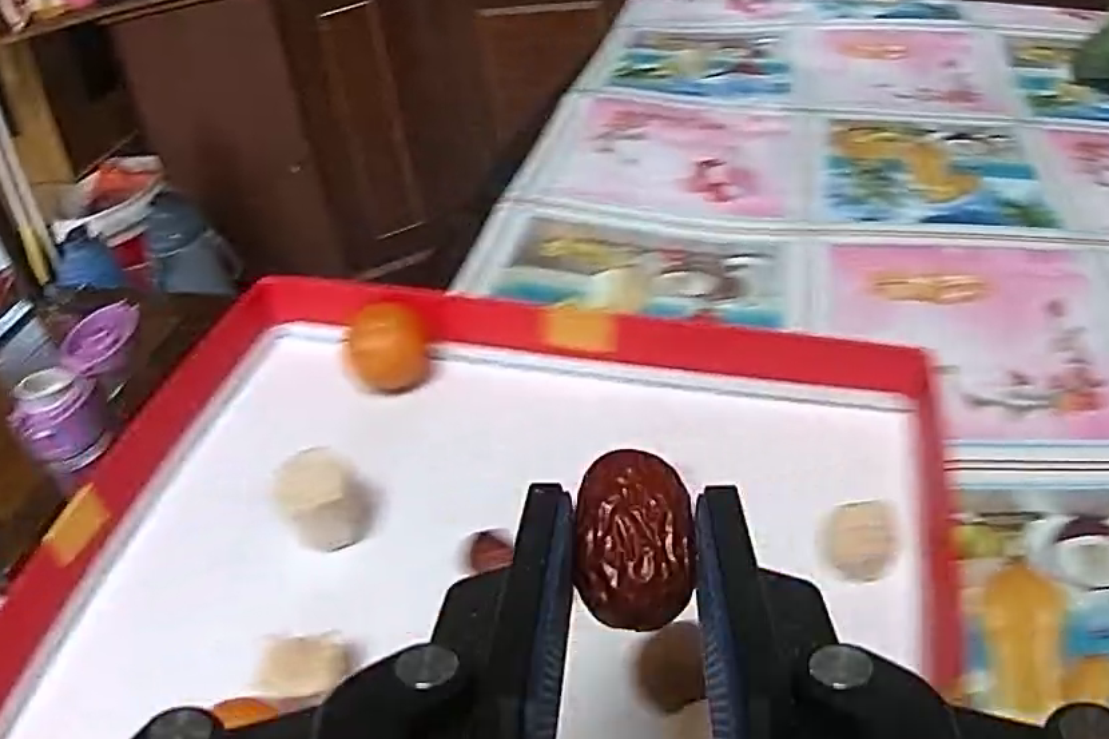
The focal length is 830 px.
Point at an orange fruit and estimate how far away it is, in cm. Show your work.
Location: (386, 345)
Endpoints: (386, 301), (386, 394)
Size in pixels = 394 − 301 = 93 px
Physical size ≈ 3.3 cm
Distance from the camera = focal length × physical size / size in pixels = 830 × 3.3 / 93 = 29.5 cm
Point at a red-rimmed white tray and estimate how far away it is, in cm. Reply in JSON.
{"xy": [683, 358], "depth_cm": 28.8}
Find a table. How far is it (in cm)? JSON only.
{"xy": [1044, 195], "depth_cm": 40.1}
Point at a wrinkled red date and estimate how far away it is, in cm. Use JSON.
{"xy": [634, 539], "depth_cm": 11.0}
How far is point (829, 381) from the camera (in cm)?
27.9
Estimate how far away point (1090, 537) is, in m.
0.227
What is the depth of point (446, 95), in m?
1.507
